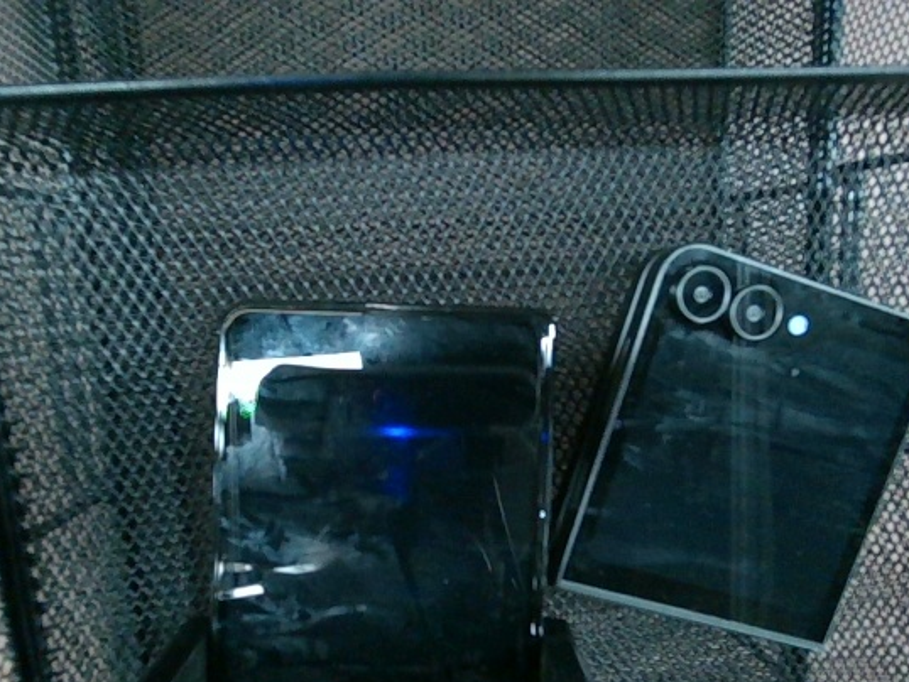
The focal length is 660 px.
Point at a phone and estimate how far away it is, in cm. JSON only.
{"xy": [764, 392], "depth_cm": 14.4}
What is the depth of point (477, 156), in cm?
26.3
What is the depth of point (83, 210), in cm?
19.8
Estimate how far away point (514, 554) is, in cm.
15.3
